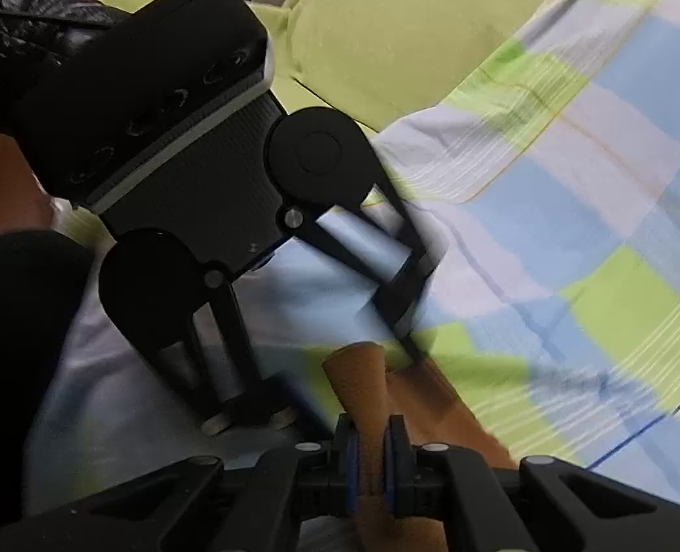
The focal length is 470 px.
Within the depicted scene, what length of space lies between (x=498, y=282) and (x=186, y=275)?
30.0cm

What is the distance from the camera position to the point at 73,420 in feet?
0.762

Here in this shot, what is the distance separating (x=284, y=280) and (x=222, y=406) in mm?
136

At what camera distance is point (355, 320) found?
0.316 m

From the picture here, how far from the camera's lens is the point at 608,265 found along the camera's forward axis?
18.18 inches

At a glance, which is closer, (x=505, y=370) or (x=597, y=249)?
(x=505, y=370)

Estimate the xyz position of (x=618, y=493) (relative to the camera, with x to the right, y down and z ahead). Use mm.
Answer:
(46, 36, 65)

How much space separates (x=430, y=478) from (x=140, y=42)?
134mm

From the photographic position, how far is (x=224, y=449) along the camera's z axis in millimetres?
214

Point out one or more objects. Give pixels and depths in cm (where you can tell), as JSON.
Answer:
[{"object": "brown cloth", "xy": [365, 384]}, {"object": "bed", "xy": [675, 255], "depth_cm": 43.0}]

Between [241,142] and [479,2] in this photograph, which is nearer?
[241,142]

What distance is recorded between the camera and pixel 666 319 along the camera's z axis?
413mm

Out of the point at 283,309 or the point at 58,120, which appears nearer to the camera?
the point at 58,120

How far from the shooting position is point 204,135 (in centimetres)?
17.0

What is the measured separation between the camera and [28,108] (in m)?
0.115

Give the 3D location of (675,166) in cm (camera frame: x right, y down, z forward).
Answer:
(37.5, -13.2, 44.1)

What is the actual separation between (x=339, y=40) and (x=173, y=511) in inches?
40.60

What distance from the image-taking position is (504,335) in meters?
0.346
